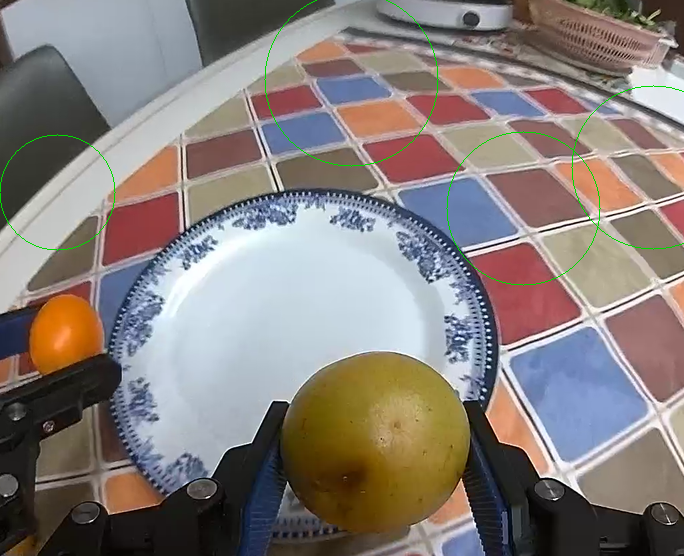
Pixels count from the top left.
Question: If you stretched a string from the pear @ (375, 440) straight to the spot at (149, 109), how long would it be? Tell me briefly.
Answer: 50.2 cm or so.

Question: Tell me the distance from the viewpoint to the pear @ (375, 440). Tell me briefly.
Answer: Roughly 7.4 cm.

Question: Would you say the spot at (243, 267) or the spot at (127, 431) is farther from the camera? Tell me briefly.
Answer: Probably the spot at (243, 267).

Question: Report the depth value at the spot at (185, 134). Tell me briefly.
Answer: Roughly 38.1 cm.

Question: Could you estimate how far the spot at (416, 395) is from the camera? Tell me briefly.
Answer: It's about 8.0 cm away.

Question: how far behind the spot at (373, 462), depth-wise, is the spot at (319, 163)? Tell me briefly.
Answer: 25.6 cm behind.

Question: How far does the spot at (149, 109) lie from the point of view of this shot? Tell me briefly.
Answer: The camera is 43.9 cm from the spot at (149, 109).

